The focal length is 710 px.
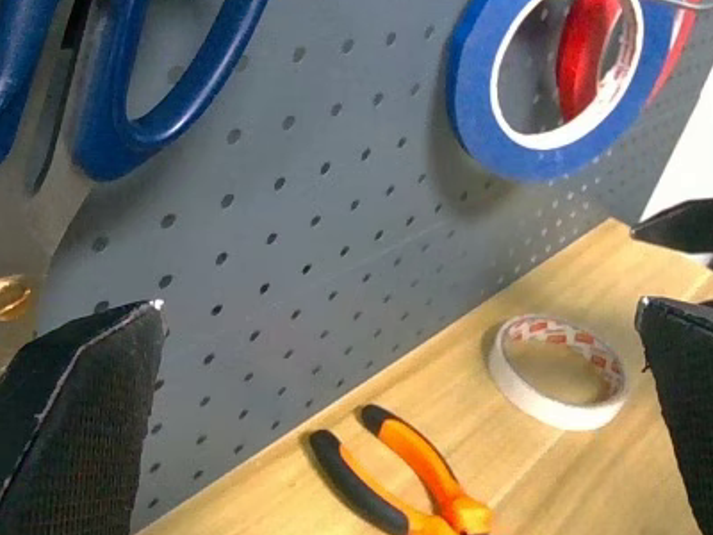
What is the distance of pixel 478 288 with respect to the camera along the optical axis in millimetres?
465

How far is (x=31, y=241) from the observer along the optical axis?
0.454 ft

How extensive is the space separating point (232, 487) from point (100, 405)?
10.69 inches

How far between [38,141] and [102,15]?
0.027 meters

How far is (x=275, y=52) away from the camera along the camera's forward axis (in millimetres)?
233

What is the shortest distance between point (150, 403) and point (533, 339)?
0.387 m

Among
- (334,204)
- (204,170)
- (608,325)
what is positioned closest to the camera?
(204,170)

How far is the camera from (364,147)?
11.66 inches

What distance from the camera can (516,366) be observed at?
1.417 ft

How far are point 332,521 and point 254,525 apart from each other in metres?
0.037

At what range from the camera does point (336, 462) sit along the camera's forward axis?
13.33 inches

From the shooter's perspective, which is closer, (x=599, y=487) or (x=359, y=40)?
(x=359, y=40)

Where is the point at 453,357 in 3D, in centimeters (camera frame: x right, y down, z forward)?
(5.9, 5.6, 43.5)

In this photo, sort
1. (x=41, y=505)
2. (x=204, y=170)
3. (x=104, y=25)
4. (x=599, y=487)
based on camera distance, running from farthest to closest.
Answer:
(x=599, y=487)
(x=204, y=170)
(x=104, y=25)
(x=41, y=505)

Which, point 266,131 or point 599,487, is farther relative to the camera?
point 599,487

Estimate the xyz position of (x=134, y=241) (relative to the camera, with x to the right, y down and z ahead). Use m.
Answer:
(-0.073, -0.009, 0.228)

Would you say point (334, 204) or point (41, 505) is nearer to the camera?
point (41, 505)

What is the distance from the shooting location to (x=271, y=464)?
1.144 ft

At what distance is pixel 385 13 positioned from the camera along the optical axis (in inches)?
10.33

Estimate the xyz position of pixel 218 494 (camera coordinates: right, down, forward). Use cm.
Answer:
(-6.5, 10.7, 32.9)

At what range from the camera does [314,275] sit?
316 millimetres

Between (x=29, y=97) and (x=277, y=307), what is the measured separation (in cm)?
19.3

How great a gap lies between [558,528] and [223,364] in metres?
0.185
